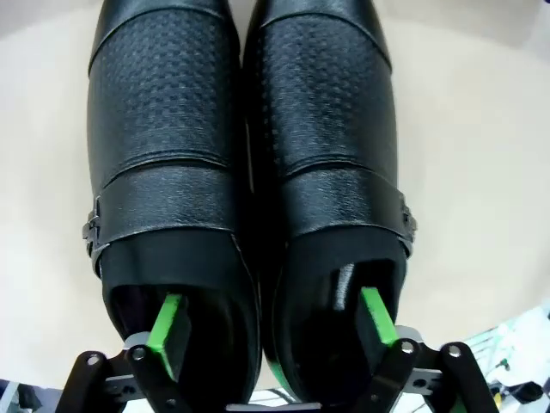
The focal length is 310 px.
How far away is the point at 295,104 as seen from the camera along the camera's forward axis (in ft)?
0.401

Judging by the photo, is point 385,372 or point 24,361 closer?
point 385,372

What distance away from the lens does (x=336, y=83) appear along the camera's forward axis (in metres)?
0.125

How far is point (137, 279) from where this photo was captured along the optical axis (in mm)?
91

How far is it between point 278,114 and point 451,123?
154 mm

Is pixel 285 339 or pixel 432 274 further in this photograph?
pixel 432 274

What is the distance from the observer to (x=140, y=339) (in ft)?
0.333

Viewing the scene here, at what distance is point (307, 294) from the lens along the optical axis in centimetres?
11.7

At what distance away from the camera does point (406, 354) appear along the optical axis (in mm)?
93

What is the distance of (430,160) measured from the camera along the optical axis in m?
0.209

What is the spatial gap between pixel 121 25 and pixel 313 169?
0.366 ft

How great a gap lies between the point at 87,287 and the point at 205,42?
0.606 ft

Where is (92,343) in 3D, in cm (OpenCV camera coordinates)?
(-15.1, 10.9, 21.1)

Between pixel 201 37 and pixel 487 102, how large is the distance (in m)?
0.223

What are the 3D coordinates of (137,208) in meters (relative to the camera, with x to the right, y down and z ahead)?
(-0.046, -0.001, 0.097)

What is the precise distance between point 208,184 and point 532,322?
726mm

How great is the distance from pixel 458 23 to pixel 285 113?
0.179 meters

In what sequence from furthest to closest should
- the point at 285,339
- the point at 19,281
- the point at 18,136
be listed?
the point at 19,281
the point at 18,136
the point at 285,339

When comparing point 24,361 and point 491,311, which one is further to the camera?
point 491,311

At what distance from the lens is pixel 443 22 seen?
17.6 centimetres

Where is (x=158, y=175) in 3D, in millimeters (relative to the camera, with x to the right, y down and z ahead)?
(-39, -12, 99)

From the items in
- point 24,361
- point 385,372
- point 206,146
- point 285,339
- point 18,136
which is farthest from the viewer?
point 24,361

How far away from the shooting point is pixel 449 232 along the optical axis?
23.3 cm
